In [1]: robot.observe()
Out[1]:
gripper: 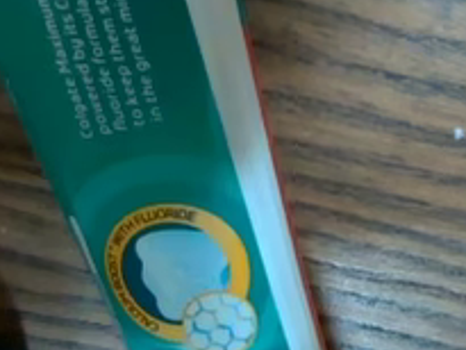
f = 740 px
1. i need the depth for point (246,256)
~3.0 in
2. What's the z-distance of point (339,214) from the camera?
~3.7 in
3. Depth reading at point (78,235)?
~3.2 in
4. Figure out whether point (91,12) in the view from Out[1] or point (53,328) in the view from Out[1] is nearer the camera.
point (91,12) in the view from Out[1]
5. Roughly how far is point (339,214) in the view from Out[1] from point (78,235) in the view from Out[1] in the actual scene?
~1.2 in
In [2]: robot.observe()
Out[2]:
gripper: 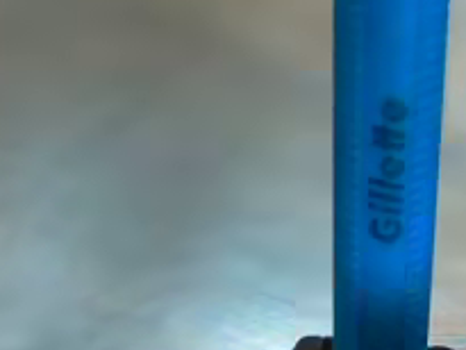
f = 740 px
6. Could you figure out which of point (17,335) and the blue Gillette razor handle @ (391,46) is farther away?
point (17,335)
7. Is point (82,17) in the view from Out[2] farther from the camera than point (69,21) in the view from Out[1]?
yes
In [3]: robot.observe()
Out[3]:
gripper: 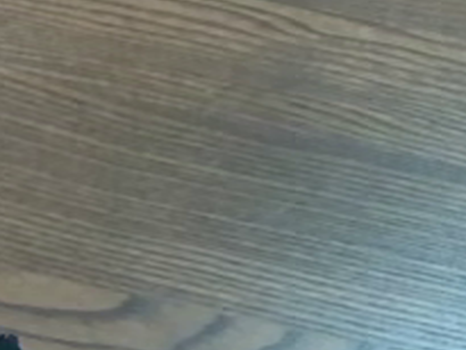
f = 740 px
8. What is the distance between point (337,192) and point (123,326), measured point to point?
~4.2 in
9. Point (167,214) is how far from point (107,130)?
~2.0 in
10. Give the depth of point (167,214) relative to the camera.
~13.4 in
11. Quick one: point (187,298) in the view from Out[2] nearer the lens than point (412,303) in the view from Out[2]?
no
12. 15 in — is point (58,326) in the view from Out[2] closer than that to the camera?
yes
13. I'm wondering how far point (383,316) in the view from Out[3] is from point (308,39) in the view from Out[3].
~5.6 in
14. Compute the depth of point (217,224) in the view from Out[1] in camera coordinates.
~3.0 in
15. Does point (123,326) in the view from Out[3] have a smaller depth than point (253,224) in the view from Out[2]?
no
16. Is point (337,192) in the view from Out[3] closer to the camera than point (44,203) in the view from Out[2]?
no
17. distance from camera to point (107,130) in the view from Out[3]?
~14.1 in
